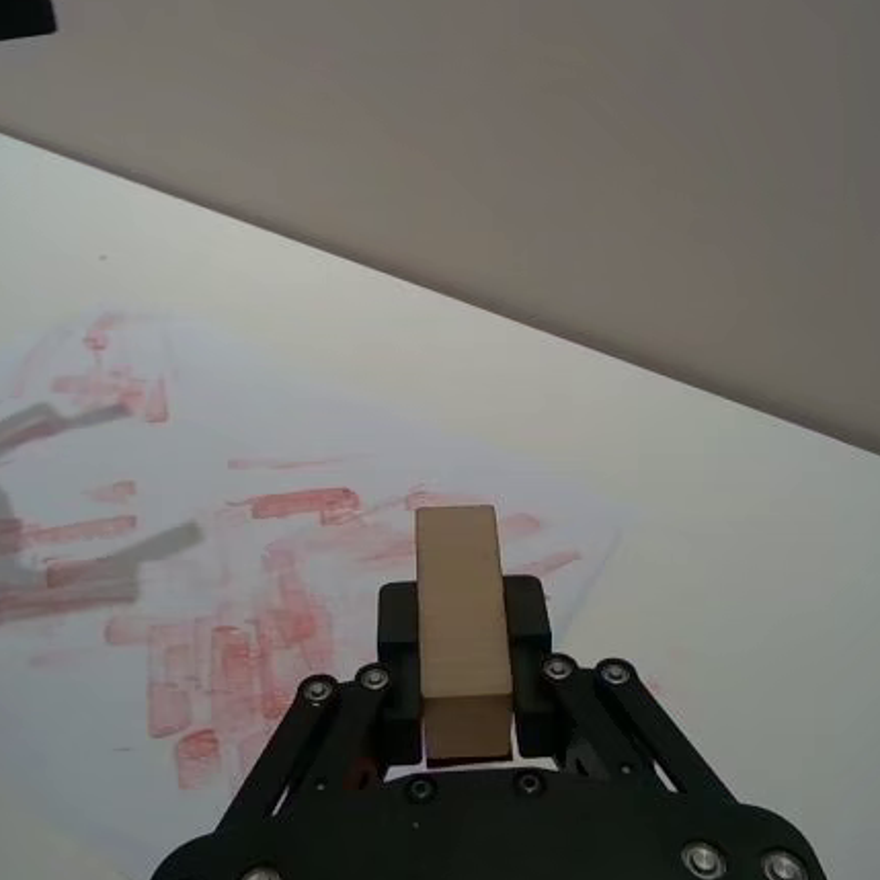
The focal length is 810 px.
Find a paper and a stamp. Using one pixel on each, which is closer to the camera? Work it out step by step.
Paper: pixel (177, 522), depth ≈ 30.6 cm
Stamp: pixel (460, 583), depth ≈ 15.8 cm
Depths: 15.8 < 30.6
Answer: stamp
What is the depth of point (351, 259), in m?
0.500
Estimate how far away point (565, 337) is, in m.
0.457
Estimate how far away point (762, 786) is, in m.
0.246
